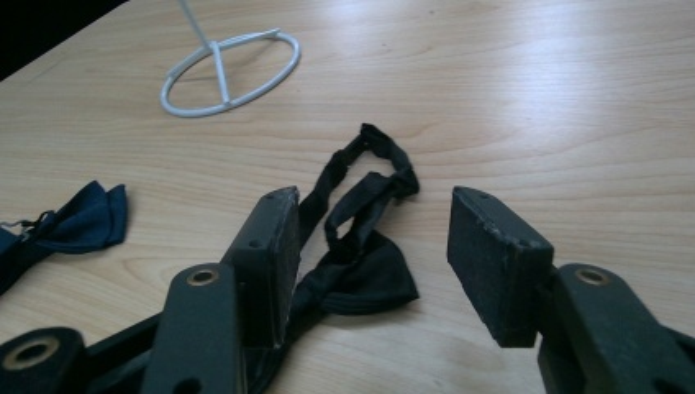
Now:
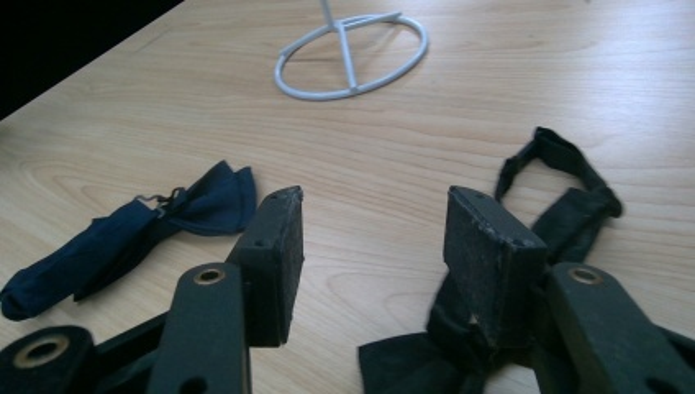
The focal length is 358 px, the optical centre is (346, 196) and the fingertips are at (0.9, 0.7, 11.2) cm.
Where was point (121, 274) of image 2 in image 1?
out of view
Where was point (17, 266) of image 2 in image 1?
out of view
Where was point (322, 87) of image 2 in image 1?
[202, 104]
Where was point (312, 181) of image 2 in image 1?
[181, 191]
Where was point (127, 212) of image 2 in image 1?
out of view
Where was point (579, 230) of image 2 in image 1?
[369, 206]
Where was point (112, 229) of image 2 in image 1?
out of view
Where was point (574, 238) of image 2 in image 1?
[367, 213]
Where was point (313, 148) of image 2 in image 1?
[187, 161]
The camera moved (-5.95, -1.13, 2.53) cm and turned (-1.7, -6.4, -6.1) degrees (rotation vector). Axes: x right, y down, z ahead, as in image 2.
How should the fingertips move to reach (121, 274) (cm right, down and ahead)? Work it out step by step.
Match in image 1: out of view, so can't triangulate
Depth by eye ≈ 20.2 cm
Right of the camera ≈ -12.9 cm
Down from the camera ≈ 4.4 cm
From the fingertips = (right, down, depth) - fingertips = (-12.9, 4.4, 20.2) - (0.9, 0.7, 11.2) = (-13.8, 3.7, 9.0) cm
Would closing now pinch that exact spot? no
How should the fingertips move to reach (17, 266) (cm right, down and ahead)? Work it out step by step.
Match in image 1: out of view, so can't triangulate
Depth by eye ≈ 23.4 cm
Right of the camera ≈ -21.8 cm
Down from the camera ≈ 4.6 cm
From the fingertips = (right, down, depth) - fingertips = (-21.8, 4.6, 23.4) - (0.9, 0.7, 11.2) = (-22.7, 3.9, 12.2) cm
Would closing now pinch that exact spot? no
